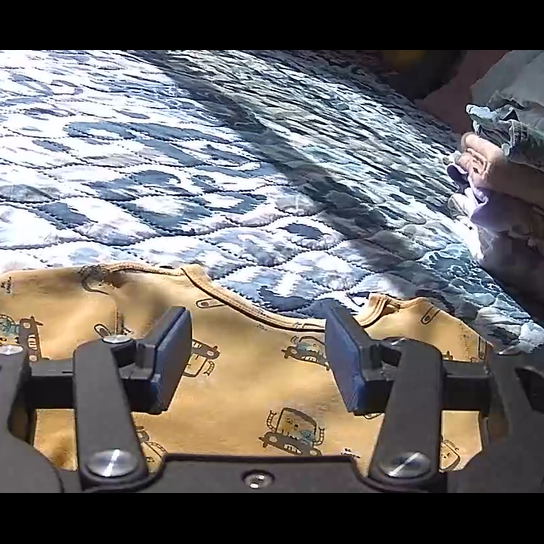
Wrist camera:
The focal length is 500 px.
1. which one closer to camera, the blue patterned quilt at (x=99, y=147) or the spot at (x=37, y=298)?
The spot at (x=37, y=298).
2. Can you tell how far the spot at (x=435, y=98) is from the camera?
1.413 m.
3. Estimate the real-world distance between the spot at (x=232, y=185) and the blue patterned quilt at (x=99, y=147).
0.121 m.
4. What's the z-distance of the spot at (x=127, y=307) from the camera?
0.255 m.
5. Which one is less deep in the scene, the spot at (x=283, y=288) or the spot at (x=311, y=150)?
The spot at (x=283, y=288).
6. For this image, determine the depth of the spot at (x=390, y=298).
0.387 m.
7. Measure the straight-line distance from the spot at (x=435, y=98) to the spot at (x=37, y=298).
1.446 m.
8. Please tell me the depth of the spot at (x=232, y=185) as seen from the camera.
0.431 m.
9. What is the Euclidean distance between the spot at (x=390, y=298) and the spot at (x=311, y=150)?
0.294 m.
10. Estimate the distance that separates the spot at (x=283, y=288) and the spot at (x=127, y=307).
0.122 m.
